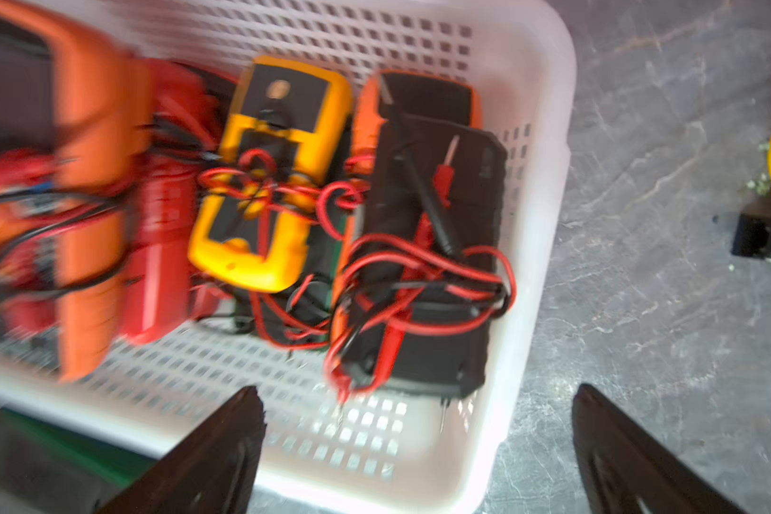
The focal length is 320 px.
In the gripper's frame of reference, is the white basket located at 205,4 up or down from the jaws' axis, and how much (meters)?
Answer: Up: 0.112 m
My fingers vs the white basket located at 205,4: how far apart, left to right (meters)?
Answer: Left: 0.124 m
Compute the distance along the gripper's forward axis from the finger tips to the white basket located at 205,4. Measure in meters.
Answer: 0.158 m
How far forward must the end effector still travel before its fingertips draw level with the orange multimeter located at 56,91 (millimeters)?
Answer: 75 mm
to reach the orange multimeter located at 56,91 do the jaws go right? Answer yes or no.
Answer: No
